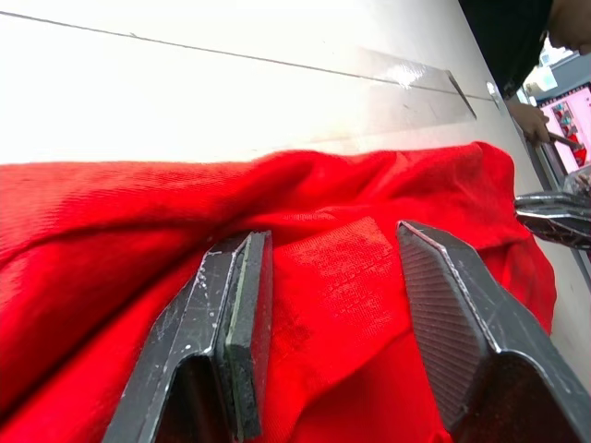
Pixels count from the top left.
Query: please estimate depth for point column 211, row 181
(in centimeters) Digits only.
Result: 8.5
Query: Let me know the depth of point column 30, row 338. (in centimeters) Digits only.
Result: 5.7
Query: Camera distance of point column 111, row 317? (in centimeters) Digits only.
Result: 6.7
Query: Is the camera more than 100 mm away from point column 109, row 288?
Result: nope
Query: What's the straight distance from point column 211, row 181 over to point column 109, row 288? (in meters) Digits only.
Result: 0.032
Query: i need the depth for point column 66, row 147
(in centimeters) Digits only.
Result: 8.5
